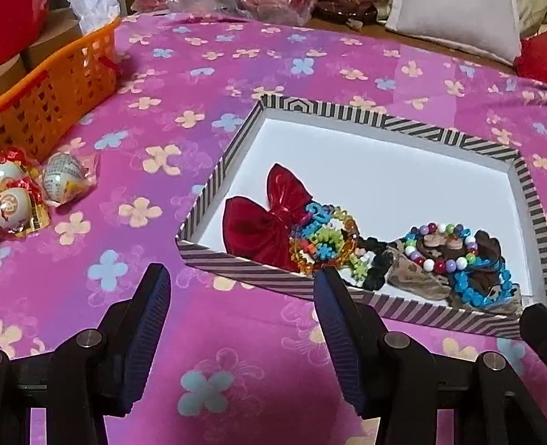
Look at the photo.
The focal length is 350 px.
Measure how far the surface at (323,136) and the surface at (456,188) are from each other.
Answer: ~6.4 in.
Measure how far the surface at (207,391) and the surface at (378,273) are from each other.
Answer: ~6.1 in.
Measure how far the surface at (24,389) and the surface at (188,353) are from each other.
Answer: ~7.1 in.
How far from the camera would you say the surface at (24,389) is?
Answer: ~2.4 in.
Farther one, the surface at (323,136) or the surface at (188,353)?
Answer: The surface at (323,136).
